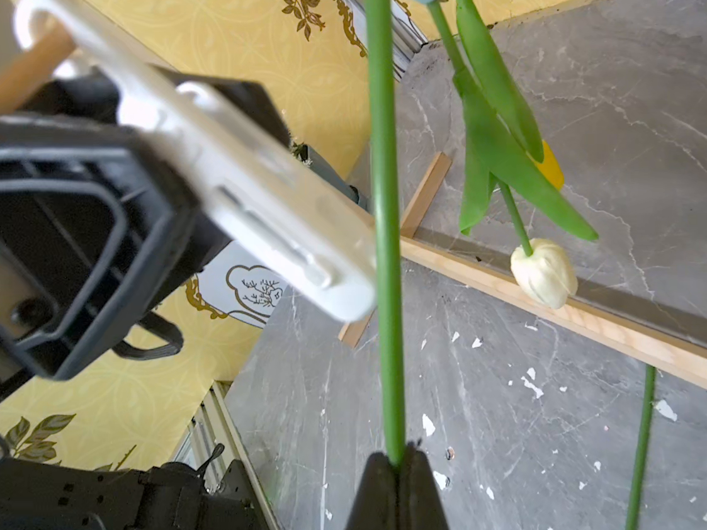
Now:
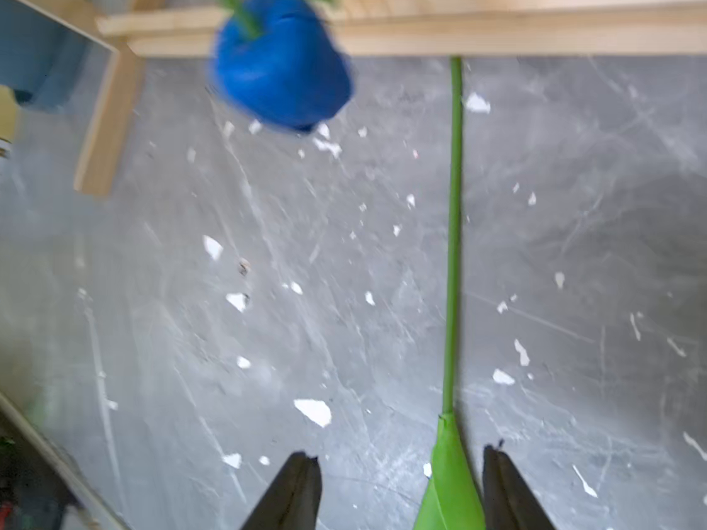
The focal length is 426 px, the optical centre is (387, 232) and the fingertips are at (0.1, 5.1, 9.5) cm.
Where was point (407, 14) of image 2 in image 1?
[615, 340]
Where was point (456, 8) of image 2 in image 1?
[655, 354]
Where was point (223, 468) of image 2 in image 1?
out of view
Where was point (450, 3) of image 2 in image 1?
[651, 348]
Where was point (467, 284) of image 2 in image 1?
out of view
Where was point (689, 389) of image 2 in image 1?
out of view
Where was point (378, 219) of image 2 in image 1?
[566, 469]
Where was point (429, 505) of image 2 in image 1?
out of view
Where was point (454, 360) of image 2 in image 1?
out of view
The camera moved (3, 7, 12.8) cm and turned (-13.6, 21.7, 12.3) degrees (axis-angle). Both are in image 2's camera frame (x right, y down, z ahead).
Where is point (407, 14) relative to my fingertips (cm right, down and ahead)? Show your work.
Match in image 1: (615, 340)
Lens distortion: small, but non-square pixels can throw off triangulation
Depth by eye: about 20.7 cm
Right of the camera: about 0.9 cm
Down from the camera: about -9.9 cm
From the fingertips = (right, down, depth) - fingertips = (0.9, -9.9, 20.7) - (0.1, 5.1, 9.5) = (0.8, -15.0, 11.2) cm
Between the fingers? no
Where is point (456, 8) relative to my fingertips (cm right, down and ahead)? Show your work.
Match in image 1: (655, 354)
Lens distortion: small, but non-square pixels can throw off triangulation
Depth by eye: about 19.3 cm
Right of the camera: about 3.1 cm
Down from the camera: about -9.5 cm
From the fingertips = (right, down, depth) - fingertips = (3.1, -9.5, 19.3) - (0.1, 5.1, 9.5) = (3.0, -14.6, 9.8) cm
Between the fingers? no
